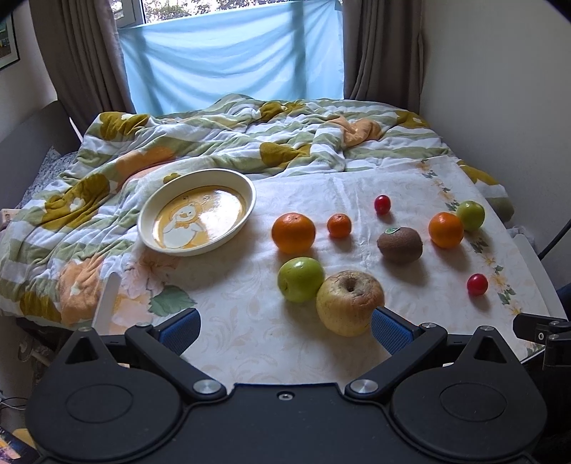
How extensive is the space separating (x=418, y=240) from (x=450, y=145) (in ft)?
3.529

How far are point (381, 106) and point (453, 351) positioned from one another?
1.392 meters

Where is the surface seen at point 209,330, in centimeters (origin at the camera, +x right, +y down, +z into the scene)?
(-8.9, 9.4, 29.2)

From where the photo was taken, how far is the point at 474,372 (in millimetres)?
57

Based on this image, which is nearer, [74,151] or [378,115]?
[378,115]

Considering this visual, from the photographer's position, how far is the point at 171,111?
4.527 feet

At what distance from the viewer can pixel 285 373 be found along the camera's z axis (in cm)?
25.5

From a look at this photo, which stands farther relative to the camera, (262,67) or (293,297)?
(262,67)

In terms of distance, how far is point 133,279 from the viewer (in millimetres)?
342

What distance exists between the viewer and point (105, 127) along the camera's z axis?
0.869 metres

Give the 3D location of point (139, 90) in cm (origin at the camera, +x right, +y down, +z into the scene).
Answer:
(-88.1, -95.5, 121.3)

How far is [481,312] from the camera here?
273mm

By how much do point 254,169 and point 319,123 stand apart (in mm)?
401

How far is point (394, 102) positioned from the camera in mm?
1307

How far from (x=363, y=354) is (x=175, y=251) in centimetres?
26.1

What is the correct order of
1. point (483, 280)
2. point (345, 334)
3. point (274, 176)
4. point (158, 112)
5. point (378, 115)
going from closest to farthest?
point (345, 334) → point (483, 280) → point (274, 176) → point (378, 115) → point (158, 112)

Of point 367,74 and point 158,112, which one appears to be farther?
point 158,112

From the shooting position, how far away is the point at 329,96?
1.446 m

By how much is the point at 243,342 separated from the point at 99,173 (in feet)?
2.993

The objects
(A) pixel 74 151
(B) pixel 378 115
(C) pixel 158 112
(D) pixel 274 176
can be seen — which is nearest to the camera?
(D) pixel 274 176

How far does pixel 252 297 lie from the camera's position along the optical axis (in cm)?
31.8

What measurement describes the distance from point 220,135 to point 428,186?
2.551ft

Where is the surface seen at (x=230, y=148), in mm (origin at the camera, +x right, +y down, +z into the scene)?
(-193, -354, 872)
